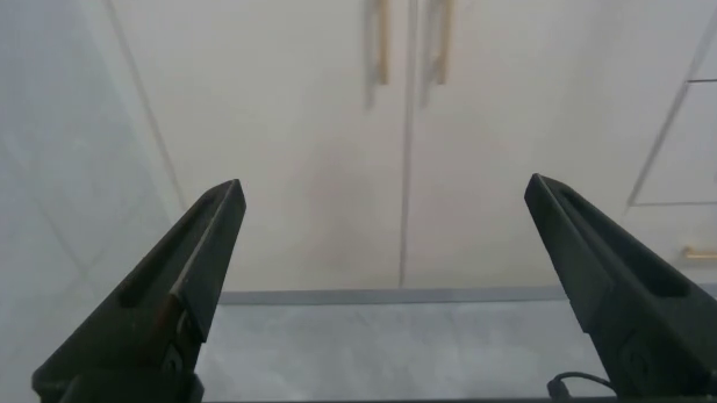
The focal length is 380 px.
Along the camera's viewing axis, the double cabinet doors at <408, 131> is 0.61 meters out.
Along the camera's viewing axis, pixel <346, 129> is 0.60 meters out.
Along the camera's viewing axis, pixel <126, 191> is 0.58 meters out.
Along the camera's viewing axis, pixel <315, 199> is 0.68 meters out.
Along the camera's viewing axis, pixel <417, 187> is 0.67 meters out.
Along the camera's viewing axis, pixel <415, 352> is 0.80 meters out.
